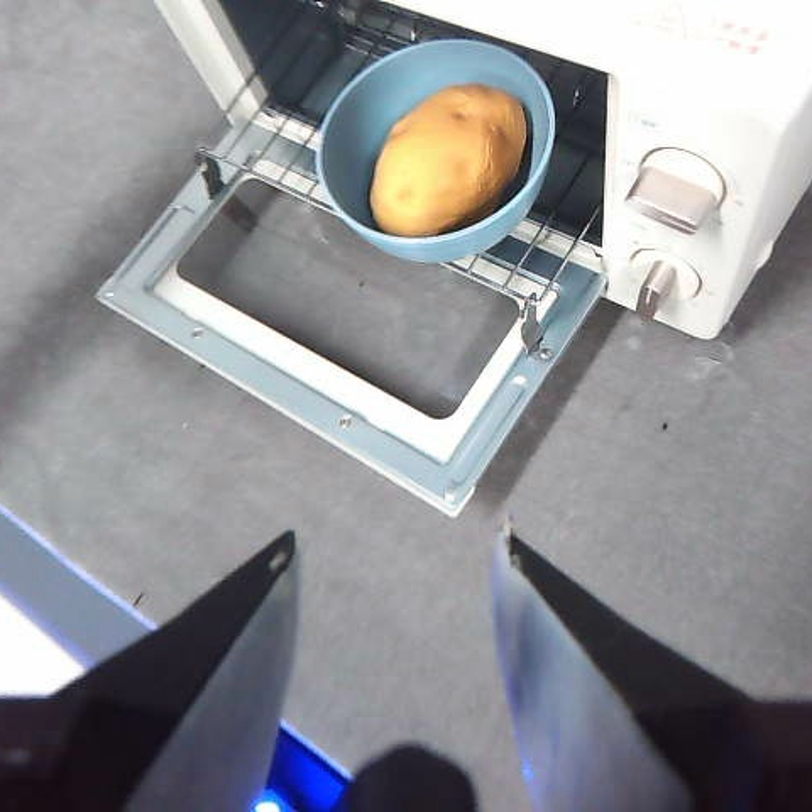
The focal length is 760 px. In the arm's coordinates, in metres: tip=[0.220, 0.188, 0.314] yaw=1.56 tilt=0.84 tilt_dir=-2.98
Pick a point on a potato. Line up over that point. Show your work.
Potato: pixel (449, 158)
Going straight down, the gripper lands at: (497, 701)
Offset right in the image ≈ -0.004 m
Offset up in the image ≈ 0.237 m
Image right, in the arm's axes = (cos(yaw), sin(yaw)) = (cos(1.56), sin(1.56)) = (0.011, 1.000)
Image up, in the arm's axes = (-sin(yaw), cos(yaw)) = (-1.000, 0.011)
Move = offset right × image right + offset up × image up = -0.004 × (0.011, 1.000) + 0.237 × (-1.000, 0.011) = (-0.237, -0.001) m
Target = tip + move = (0.220, 0.188) + (-0.237, -0.001) = (-0.017, 0.187) m
Distance to move = √((-0.237)² + (-0.001)²) = 0.237 m
Lined up before the move (within 0.02 m)? 0.237 ≥ 0.02, so no
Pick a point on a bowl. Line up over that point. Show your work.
Bowl: pixel (351, 161)
Going straight down, the gripper lands at: (497, 701)
Offset right in the image ≈ -0.059 m
Offset up in the image ≈ 0.264 m
Image right, in the arm's axes = (cos(yaw), sin(yaw)) = (cos(1.56), sin(1.56)) = (0.011, 1.000)
Image up, in the arm's axes = (-sin(yaw), cos(yaw)) = (-1.000, 0.011)
Move = offset right × image right + offset up × image up = -0.059 × (0.011, 1.000) + 0.264 × (-1.000, 0.011) = (-0.265, -0.056) m
Target = tip + move = (0.220, 0.188) + (-0.265, -0.056) = (-0.045, 0.132) m
Distance to move = √((-0.265)² + (-0.056)²) = 0.271 m
Lined up before the move (within 0.02 m)? 0.271 ≥ 0.02, so no
